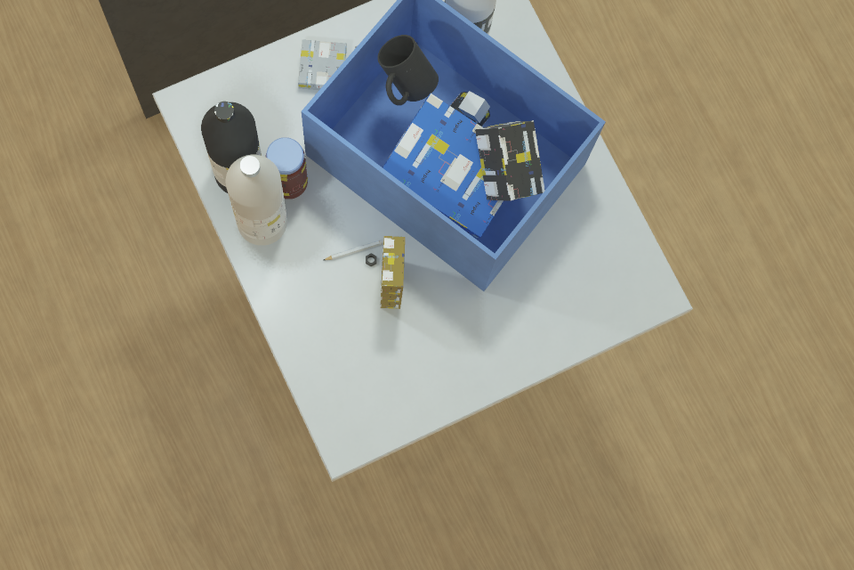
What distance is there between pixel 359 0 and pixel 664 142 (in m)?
0.824

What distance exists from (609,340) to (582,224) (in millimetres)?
213

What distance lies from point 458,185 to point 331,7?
115.8cm

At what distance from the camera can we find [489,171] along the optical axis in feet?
7.940

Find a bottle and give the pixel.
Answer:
[229,137]

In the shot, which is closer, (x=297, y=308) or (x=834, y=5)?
(x=297, y=308)

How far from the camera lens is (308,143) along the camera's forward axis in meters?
2.529

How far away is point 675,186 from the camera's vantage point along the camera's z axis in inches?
141.43

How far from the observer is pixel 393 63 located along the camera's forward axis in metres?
2.475

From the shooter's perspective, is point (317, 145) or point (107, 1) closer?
point (317, 145)

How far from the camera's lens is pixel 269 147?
96.37 inches

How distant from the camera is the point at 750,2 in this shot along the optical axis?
3.719 m

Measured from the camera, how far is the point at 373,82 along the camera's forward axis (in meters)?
2.639

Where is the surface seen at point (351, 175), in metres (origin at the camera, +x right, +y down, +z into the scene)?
(-0.129, -0.188, 2.506)

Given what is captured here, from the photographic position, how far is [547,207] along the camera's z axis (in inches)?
100.22

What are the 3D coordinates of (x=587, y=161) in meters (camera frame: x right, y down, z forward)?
(0.288, -0.221, 2.626)

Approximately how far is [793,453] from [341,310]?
140.5 centimetres

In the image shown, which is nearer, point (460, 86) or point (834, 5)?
point (460, 86)

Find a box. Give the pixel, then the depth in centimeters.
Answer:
(392, 272), 239.4 centimeters
